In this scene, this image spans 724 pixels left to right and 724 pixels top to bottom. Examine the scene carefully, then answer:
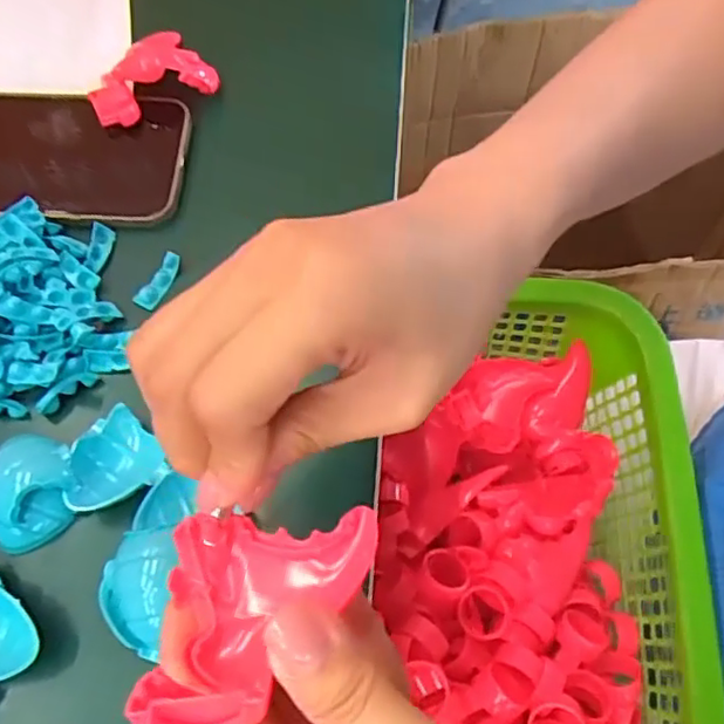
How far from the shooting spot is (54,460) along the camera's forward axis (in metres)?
0.285

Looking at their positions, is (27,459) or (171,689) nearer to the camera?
(171,689)

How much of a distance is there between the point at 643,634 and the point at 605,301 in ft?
0.569

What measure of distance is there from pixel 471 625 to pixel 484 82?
2.033 ft

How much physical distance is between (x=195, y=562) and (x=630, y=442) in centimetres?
26.5

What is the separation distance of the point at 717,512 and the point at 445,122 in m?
0.621

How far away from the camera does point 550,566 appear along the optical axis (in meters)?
0.348

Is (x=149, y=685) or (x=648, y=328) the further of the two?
(x=648, y=328)

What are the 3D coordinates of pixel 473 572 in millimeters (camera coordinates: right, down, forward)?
(55, 104, 344)

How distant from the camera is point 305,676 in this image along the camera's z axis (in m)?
0.163

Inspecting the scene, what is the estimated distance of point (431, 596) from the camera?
33.8 cm

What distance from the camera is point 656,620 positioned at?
0.344 m

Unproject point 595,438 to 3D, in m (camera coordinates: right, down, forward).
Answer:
(0.128, 0.042, 0.380)

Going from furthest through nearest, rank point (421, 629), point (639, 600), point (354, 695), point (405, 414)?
point (639, 600) → point (421, 629) → point (405, 414) → point (354, 695)

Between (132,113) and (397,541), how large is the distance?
0.263m

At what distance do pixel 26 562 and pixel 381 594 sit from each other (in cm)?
16.2

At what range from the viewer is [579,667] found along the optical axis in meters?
0.340

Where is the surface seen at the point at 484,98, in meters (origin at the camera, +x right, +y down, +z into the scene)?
(0.142, -0.306, 0.806)

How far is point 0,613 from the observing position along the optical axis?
26.5 centimetres

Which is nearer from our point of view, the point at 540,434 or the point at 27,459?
the point at 27,459

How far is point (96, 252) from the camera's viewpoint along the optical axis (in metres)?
0.341

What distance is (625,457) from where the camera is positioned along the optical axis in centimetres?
38.6

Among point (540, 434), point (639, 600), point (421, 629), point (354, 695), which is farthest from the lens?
point (540, 434)
